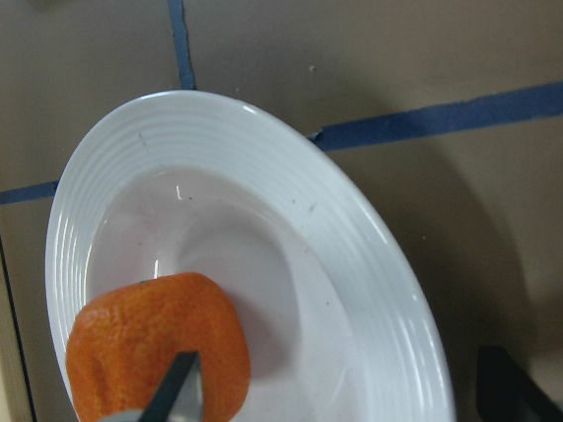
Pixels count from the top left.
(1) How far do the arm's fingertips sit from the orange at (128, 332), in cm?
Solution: 7.6 cm
